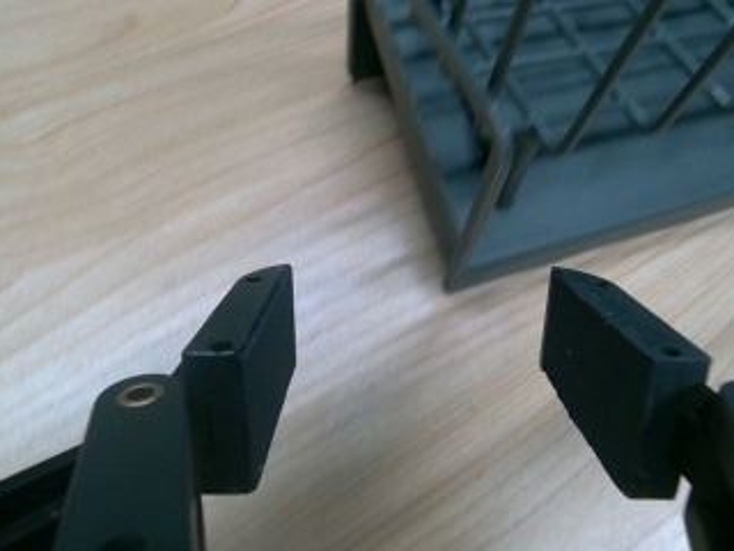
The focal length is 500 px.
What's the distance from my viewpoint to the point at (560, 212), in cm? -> 14.5
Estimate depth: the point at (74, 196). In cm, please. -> 15.2
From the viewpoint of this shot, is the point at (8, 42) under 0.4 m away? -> yep
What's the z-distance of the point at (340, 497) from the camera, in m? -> 0.121
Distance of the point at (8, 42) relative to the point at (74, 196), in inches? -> 3.0
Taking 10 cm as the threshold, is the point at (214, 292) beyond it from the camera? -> yep
